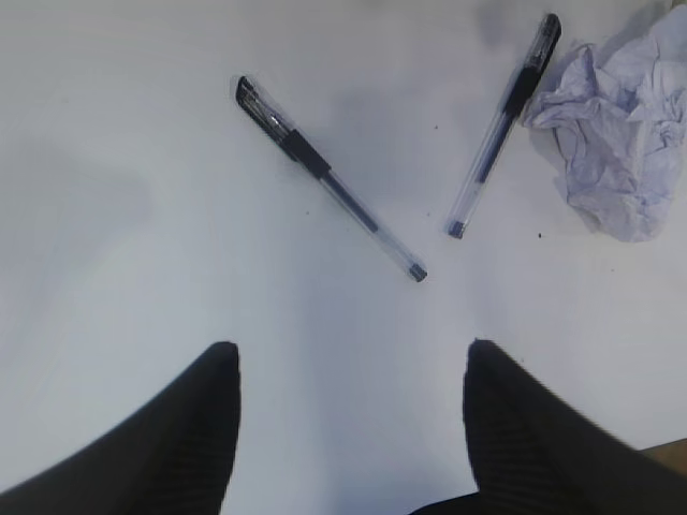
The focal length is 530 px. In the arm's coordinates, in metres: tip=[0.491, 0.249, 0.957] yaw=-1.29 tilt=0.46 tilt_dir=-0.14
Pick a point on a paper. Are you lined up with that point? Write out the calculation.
Paper: at (614, 113)
Going straight down, the gripper lands at: (283, 311)
Gap right in the image ≈ 0.169 m
Gap up in the image ≈ 0.109 m
Image right, in the arm's axes = (cos(yaw), sin(yaw)) = (cos(-1.29), sin(-1.29)) = (0.277, -0.961)
Image up, in the arm's axes = (-sin(yaw), cos(yaw)) = (0.961, 0.277)
Move = gap right × image right + gap up × image up = 0.169 × (0.277, -0.961) + 0.109 × (0.961, 0.277) = (0.152, -0.132) m
Target = tip + move = (0.491, 0.249) + (0.152, -0.132) = (0.643, 0.117) m
Distance to move = √(0.152² + (-0.132)²) = 0.201 m
Lined up (within 0.02 m)? 0.201 ≥ 0.02, so no
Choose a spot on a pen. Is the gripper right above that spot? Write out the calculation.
Pen: at (251, 97)
Going straight down, the gripper lands at: (283, 311)
Gap right in the image ≈ -0.020 m
Gap up in the image ≈ 0.118 m
Image right, in the arm's axes = (cos(yaw), sin(yaw)) = (cos(-1.29), sin(-1.29)) = (0.277, -0.961)
Image up, in the arm's axes = (-sin(yaw), cos(yaw)) = (0.961, 0.277)
Move = gap right × image right + gap up × image up = -0.020 × (0.277, -0.961) + 0.118 × (0.961, 0.277) = (0.108, 0.052) m
Target = tip + move = (0.491, 0.249) + (0.108, 0.052) = (0.599, 0.301) m
Distance to move = √(0.108² + 0.052²) = 0.120 m
Lined up (within 0.02 m)? 0.120 ≥ 0.02, so no
